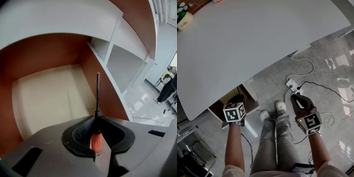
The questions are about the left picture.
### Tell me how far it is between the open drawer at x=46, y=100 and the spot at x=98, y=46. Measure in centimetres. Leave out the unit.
19.9

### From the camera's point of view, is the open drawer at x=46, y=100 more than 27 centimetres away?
no

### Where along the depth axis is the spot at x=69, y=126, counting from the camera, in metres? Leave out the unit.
0.065

